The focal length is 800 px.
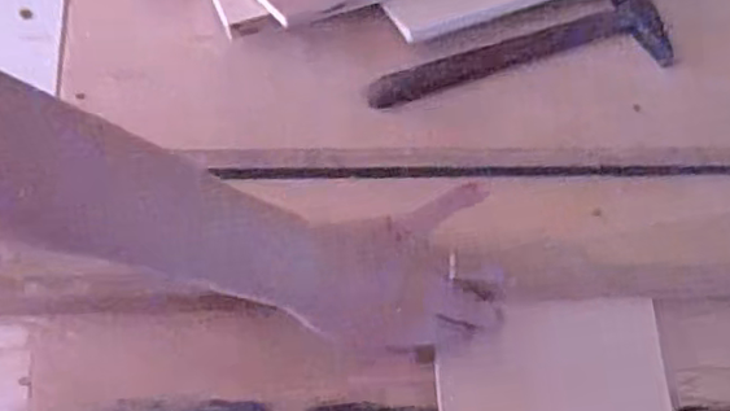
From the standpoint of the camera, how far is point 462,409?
1.882ft

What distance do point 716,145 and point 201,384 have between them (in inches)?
17.36

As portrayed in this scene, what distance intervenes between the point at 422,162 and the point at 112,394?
28.7 cm

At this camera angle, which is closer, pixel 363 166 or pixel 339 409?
pixel 339 409

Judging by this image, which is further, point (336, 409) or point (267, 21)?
point (267, 21)

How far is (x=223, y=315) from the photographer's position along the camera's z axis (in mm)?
586

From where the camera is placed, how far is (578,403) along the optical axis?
58.0cm

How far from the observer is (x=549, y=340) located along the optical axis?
593mm

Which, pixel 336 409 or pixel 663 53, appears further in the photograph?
pixel 663 53

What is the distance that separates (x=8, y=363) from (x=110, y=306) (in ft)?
0.26

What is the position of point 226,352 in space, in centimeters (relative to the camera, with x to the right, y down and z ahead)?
(-10.1, 10.7, 58.0)

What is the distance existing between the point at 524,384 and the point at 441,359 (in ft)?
0.21

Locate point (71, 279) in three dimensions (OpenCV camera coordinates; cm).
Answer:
(-21.2, 5.4, 58.5)

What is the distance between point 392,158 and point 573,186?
0.14 meters

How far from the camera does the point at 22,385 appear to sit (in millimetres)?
565

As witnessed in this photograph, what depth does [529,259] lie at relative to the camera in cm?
60.4

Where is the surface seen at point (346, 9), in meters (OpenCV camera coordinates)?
(-0.015, -0.163, 0.685)

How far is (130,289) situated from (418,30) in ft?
1.03

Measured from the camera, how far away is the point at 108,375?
1.876 ft

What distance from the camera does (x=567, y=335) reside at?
0.59 metres

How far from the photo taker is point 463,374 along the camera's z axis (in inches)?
22.95
